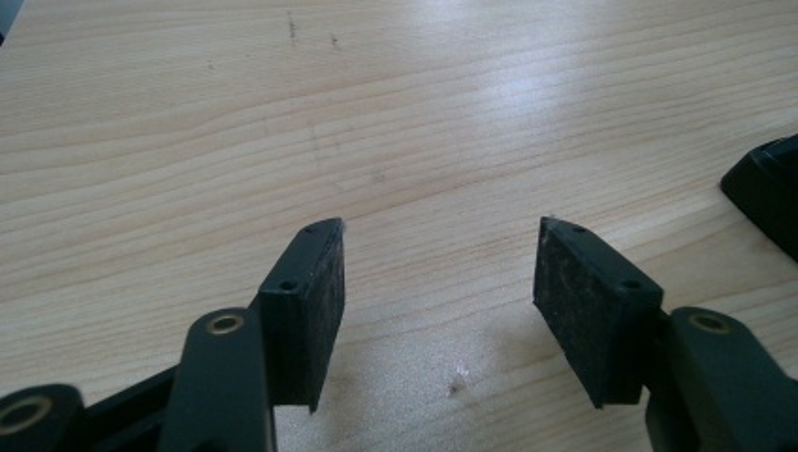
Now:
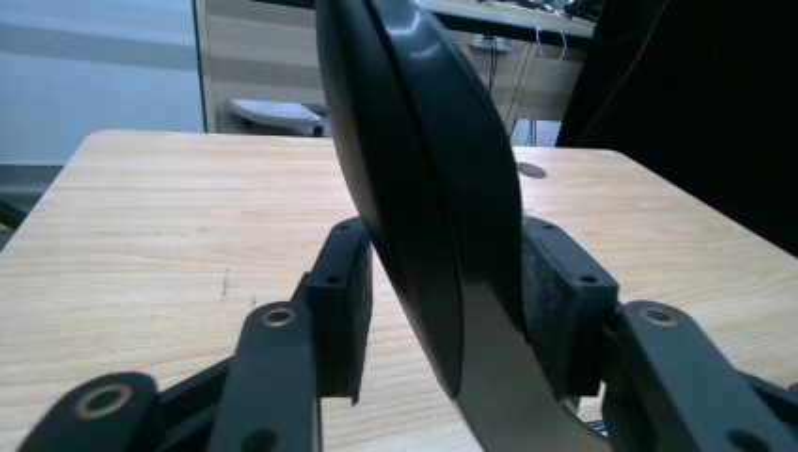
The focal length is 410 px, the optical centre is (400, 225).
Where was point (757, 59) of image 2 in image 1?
out of view
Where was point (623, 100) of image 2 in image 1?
out of view
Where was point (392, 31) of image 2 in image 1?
out of view
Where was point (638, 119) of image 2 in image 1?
out of view
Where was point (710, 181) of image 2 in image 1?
out of view
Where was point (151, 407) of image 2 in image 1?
on the gripper
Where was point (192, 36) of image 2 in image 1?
out of view
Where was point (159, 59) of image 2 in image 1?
out of view
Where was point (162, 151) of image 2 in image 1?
out of view
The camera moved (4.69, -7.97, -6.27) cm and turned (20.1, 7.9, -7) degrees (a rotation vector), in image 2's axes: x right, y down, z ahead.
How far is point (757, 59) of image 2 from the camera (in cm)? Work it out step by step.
In image 1: out of view, so can't triangulate
Depth ≈ 116.4 cm
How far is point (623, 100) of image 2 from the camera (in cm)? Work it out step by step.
In image 1: out of view, so can't triangulate
Depth ≈ 138.2 cm
